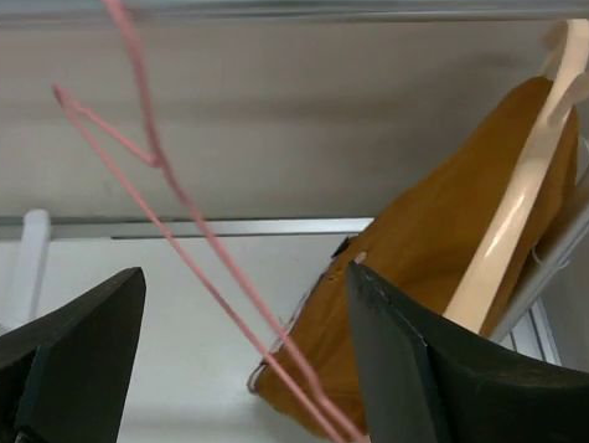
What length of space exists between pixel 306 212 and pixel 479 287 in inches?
16.23

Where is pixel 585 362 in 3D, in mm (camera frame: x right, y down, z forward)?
(309, 150, 542)

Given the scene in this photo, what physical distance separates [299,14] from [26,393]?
172mm

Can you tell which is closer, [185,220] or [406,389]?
[406,389]

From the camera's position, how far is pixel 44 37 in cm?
43.7

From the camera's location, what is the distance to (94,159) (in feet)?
1.90

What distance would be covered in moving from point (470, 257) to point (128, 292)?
0.24 m

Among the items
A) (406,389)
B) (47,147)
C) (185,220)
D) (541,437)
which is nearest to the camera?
(541,437)

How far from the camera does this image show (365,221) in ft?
2.17

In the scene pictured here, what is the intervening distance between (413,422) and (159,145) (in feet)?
1.71

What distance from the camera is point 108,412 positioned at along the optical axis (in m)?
0.11

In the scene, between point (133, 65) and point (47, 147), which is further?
point (47, 147)

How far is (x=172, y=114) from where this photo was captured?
0.52 m

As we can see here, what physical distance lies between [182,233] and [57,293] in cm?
17.5

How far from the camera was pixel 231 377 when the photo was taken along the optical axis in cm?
55.1

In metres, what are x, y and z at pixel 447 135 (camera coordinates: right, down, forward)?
(0.170, -0.096, 0.557)

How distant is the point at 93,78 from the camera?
47.8 cm

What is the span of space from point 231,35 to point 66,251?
37.8 centimetres

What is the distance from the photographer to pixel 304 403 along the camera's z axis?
0.40 m

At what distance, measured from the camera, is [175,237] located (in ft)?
2.13

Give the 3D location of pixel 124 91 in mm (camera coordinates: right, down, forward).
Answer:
(-175, -134, 492)

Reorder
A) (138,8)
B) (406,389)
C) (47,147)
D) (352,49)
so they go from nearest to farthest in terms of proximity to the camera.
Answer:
(406,389)
(138,8)
(352,49)
(47,147)
